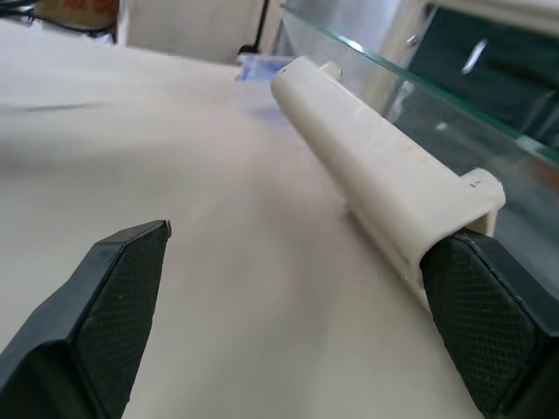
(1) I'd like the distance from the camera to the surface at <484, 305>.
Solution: 2.6 inches from the camera.
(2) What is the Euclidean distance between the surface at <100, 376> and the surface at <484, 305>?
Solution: About 2.9 inches.
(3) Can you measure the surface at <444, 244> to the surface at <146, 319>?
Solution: Looks like 2.9 inches.
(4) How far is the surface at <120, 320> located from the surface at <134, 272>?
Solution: Around 0.4 inches, point to point.
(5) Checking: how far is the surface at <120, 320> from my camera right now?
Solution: 2.7 inches or so.
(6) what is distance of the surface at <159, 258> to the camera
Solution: I'd say 3.7 inches.
